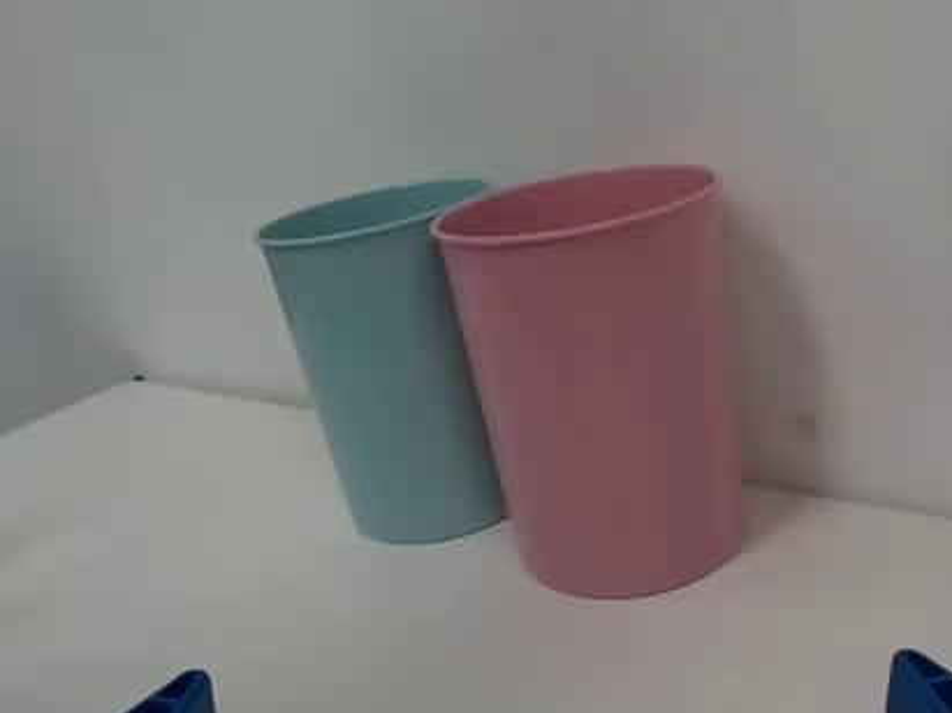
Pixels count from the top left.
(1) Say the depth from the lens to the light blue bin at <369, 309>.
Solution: 561 millimeters
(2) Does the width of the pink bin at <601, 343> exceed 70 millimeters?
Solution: yes
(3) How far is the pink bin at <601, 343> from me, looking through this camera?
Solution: 469 millimeters
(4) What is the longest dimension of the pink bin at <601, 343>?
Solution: 265 millimeters
